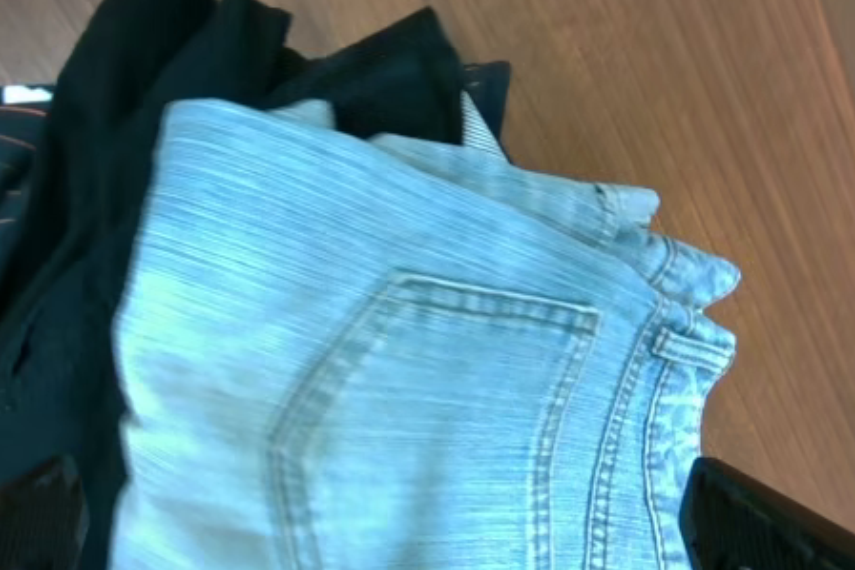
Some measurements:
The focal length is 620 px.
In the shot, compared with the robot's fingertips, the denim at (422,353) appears higher.
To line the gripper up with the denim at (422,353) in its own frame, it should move 12mm right and 50mm down.
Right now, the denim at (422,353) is 123mm from the gripper tips.
